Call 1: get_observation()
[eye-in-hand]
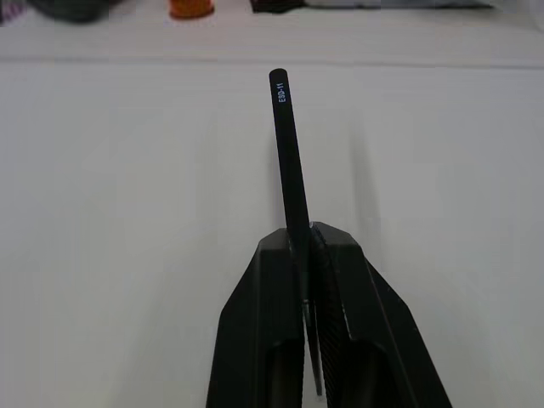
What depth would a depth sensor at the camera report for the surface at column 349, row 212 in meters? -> I'd say 0.151 metres.
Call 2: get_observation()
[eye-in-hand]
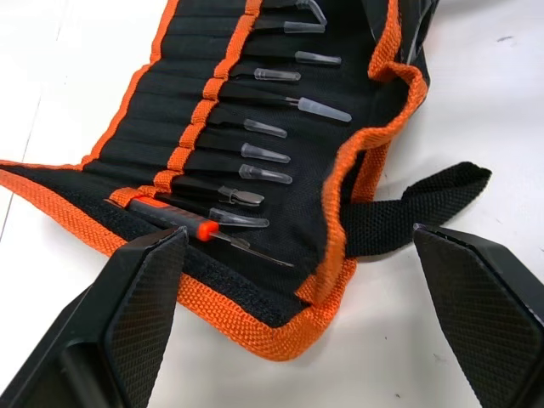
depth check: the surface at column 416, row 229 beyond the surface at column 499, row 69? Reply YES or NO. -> NO
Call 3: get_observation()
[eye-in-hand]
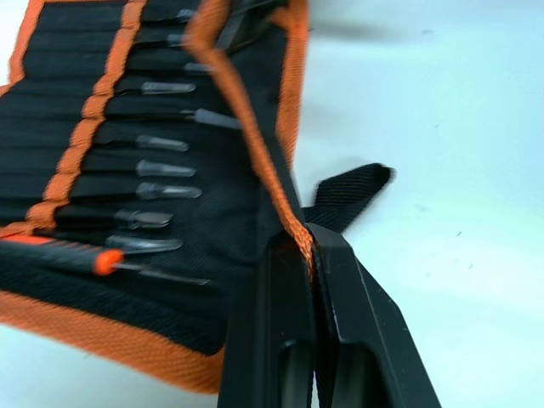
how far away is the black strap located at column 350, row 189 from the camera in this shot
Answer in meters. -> Estimated at 0.126 metres.
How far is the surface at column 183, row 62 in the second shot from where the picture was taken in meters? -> The camera is 0.192 metres from the surface at column 183, row 62 in the second shot.
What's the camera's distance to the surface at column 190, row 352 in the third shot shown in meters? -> Around 0.091 metres.
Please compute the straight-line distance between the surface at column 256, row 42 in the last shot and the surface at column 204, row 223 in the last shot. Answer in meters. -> Somewhere around 0.091 metres.
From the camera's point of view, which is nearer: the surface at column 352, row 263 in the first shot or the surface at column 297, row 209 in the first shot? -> It looks like the surface at column 352, row 263 in the first shot is nearer.
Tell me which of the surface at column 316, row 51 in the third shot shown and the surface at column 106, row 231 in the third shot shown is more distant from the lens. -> The surface at column 316, row 51 in the third shot shown, I'd say.
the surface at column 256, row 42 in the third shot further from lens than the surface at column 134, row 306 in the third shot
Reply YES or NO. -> YES
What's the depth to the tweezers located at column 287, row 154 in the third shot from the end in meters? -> About 0.109 metres from the camera.
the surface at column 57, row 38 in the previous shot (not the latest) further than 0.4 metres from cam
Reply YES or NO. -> NO
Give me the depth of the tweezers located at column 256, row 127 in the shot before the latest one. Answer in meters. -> Around 0.156 metres.
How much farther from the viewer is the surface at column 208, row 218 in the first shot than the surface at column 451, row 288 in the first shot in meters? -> That's about 0.030 metres.
